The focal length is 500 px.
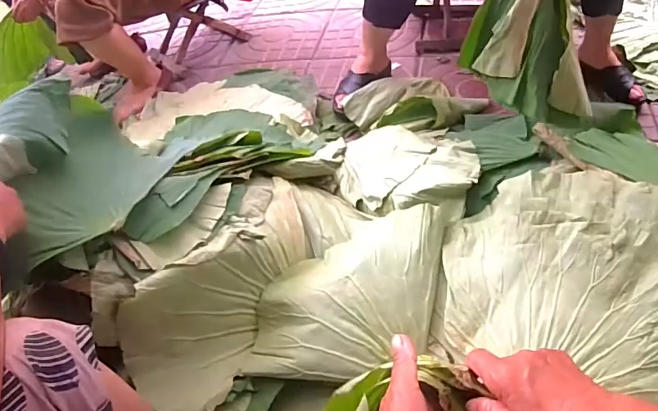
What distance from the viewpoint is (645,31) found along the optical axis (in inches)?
46.92

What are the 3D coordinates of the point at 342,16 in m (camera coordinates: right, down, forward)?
(0.023, -0.596, 1.513)

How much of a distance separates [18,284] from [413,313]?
0.59 metres

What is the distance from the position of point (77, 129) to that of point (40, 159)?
0.466 feet

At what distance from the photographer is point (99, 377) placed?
20.78 inches

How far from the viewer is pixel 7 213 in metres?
0.53

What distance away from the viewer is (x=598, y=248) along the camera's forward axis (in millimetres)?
674

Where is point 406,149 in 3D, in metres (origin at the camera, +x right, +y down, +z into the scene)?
(0.141, -0.104, 0.921)

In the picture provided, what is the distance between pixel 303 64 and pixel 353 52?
14.3cm

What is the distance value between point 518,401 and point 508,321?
41.4cm

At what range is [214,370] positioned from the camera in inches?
29.74

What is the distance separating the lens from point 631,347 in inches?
23.75

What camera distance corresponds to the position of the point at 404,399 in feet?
1.08

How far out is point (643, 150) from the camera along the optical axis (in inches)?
31.90

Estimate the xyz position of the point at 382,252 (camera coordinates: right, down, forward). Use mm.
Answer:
(83, 74, 784)

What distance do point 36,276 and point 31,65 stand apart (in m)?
0.92

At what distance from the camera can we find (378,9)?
41.14 inches
